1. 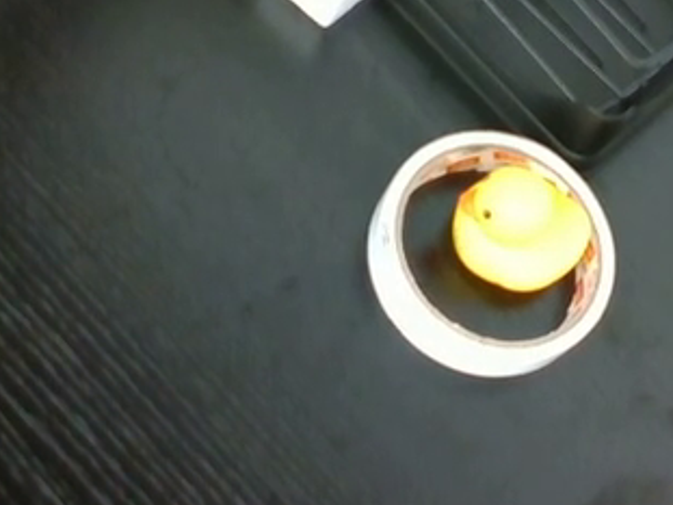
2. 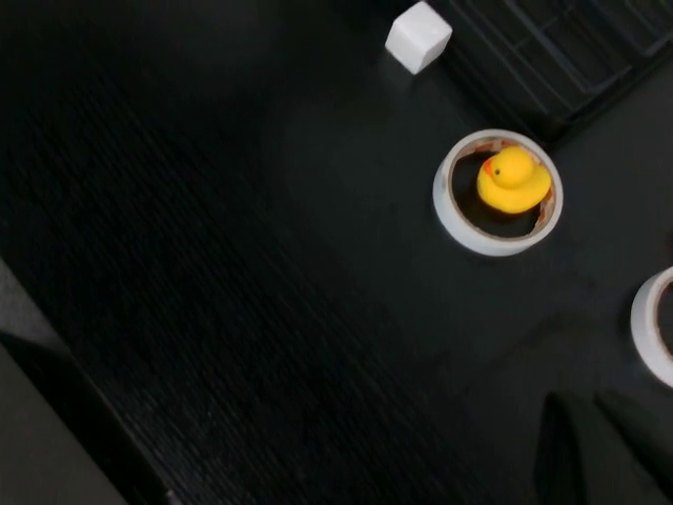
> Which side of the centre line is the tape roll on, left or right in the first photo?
Right
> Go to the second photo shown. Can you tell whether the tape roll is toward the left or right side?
Right
